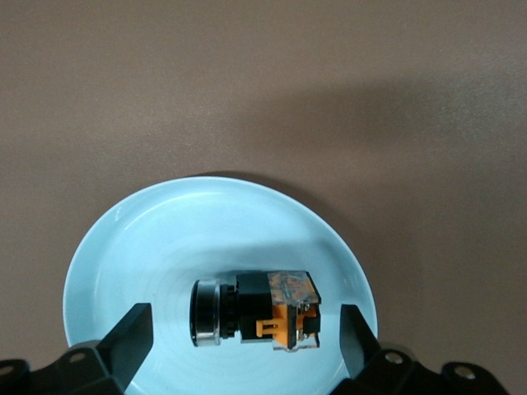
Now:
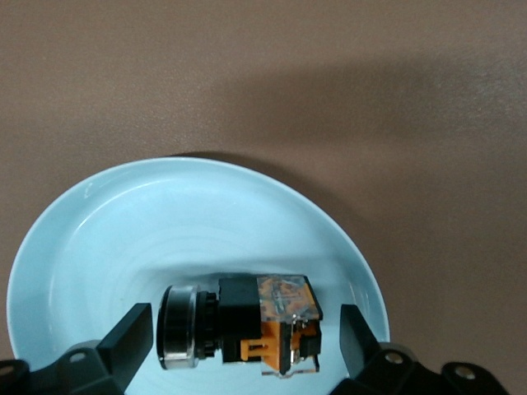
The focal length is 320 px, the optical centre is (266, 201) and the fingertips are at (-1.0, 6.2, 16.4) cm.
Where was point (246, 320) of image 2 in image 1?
[260, 304]
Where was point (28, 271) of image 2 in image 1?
[79, 272]
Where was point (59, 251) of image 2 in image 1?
[104, 255]
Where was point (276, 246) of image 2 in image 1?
[282, 248]
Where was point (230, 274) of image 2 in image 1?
[245, 271]
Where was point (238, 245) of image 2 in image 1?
[251, 247]
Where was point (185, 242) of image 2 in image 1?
[209, 245]
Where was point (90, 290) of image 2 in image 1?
[128, 287]
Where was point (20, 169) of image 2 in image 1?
[73, 187]
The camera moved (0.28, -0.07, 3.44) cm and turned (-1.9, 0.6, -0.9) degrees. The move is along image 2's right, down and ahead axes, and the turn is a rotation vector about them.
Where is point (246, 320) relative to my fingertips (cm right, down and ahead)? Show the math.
Match in image 1: (260, 304)
Lens distortion: small
With the camera's turn undone = (260, 304) rotated by (1.9, -0.6, 0.9) degrees = (255, 292)
Shift in y = 292 − 320 = -28 px
Pixels from centre = 292 − 201 = 91 px
Depth = (focal length × move down − pixels from centre × move ahead) ÷ shift = (320 × (-0.07) − 91 × 3.44) ÷ (-28) = (-22.4 − 313.04) ÷ (-28) = -335.44 ÷ (-28) = 12.0 cm
Right of the camera = (x − centre x) × depth ÷ focal length = (246 − 266) × 12.0 ÷ 320 = -0.8 cm
Down from the camera = (y − centre y) × depth ÷ focal length = (320 − 201) × 12.0 ÷ 320 = 4.5 cm
From the fingertips = (right, down, depth) − fingertips = (-0.8, 4.5, 12.0) − (-1.0, 6.2, 16.4) = (0.2, -1.7, -4.4) cm
Is that point where the fingertips would close? no
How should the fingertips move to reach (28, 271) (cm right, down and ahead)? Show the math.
Match in image 1: (79, 272)
Lens distortion: small
With the camera's turn undone = (79, 272) rotated by (1.9, -0.6, 0.9) degrees = (75, 258)
Shift in x = 75 − 28 = 47 px
Pixels from centre = 75 − 266 = -191 px
Depth = (focal length × move right − pixels from centre × move ahead) ÷ shift = (320 × 0.28 − (-191) × 3.44) ÷ 47 = (89.6 − (-657.04)) ÷ 47 = 746.64 ÷ 47 = 15.9 cm
Right of the camera ≈ -12.0 cm
Down from the camera ≈ 3.5 cm
From the fingertips = (right, down, depth) − fingertips = (-12.0, 3.5, 15.9) − (-1.0, 6.2, 16.4) = (-11.0, -2.7, -0.5) cm
Is that point where the fingertips would close? no
